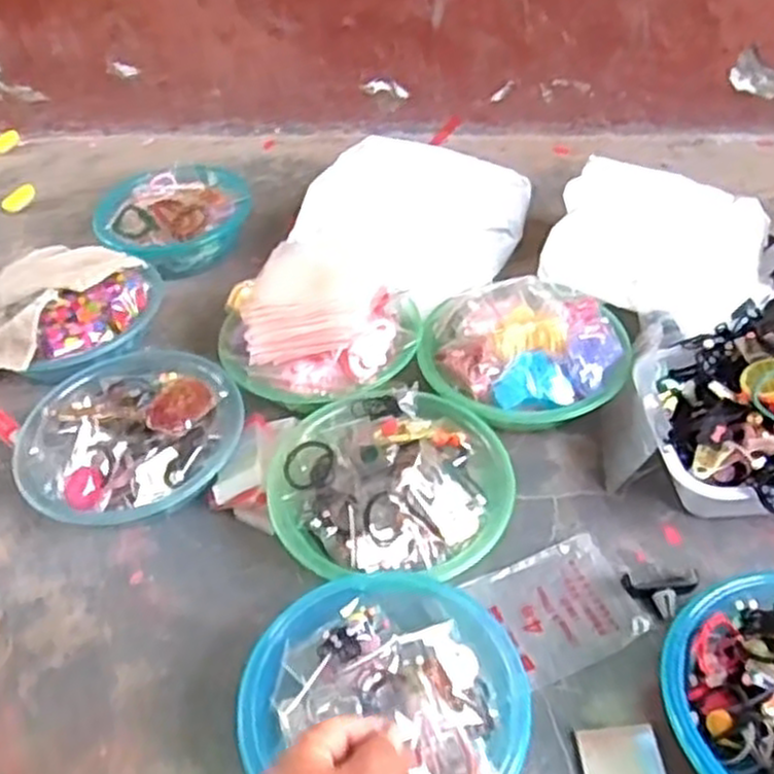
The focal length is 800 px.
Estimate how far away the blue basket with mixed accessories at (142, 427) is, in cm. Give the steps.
Endpoints: (14, 437), (239, 437)
True size: about 24.7 cm
Size in pixels = 239 - 14 = 225 px
Distance = focal length * true size / size in pixels = 800 * 24.7 / 225 = 87.8 cm
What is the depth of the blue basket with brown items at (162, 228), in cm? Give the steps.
Endpoints: (92, 214), (250, 214)
True size: about 23.8 cm
Size in pixels = 250 - 92 = 158 px
Distance = focal length * true size / size in pixels = 800 * 23.8 / 158 = 120.5 cm
